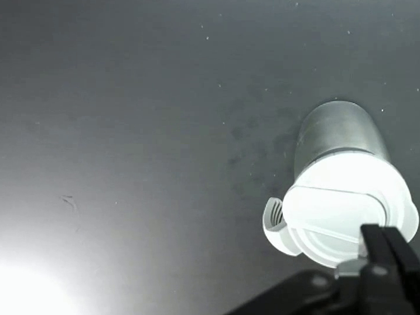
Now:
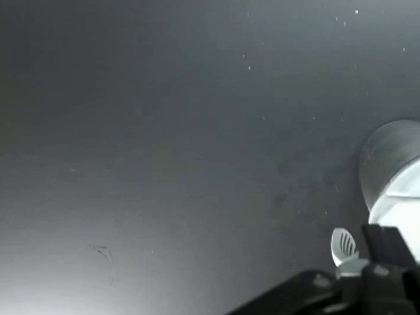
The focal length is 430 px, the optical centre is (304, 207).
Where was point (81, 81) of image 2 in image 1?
[43, 40]
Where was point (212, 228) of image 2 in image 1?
[172, 185]
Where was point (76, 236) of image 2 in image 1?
[42, 187]
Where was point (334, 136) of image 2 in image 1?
[283, 107]
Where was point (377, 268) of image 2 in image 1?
on the gripper
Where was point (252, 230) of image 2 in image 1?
[208, 188]
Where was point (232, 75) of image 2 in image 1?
[191, 45]
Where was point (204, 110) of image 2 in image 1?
[164, 76]
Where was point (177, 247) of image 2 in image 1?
[139, 201]
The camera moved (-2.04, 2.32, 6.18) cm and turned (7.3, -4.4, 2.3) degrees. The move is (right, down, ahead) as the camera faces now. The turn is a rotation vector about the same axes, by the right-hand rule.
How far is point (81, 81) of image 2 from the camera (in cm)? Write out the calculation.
Match in image 1: (43, 40)
Lens distortion: small
With the camera's turn undone = (43, 40) rotated by (-7.3, 4.4, -2.3) degrees = (90, 115)
Parallax in y = 115 - 81 = 34 px
Pixels from centre = 115 - 207 = -92 px
Depth = (focal length · move down - pixels from centre · move ahead) / parallax = (430 · 2.32 - (-92) · 6.18) / 34 = (997.6 - (-568.56)) / 34 = 1566.16 / 34 = 46.1 cm
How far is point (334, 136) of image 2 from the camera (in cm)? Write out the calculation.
Match in image 1: (283, 107)
Lens distortion: small
With the camera's turn undone = (283, 107) rotated by (-7.3, 4.4, -2.3) degrees = (313, 164)
Parallax in y = 164 - 136 = 28 px
Pixels from centre = 164 - 207 = -43 px
Depth = (focal length · move down - pixels from centre · move ahead) / parallax = (430 · 2.32 - (-43) · 6.18) / 28 = (997.6 - (-265.74)) / 28 = 1263.34 / 28 = 45.1 cm
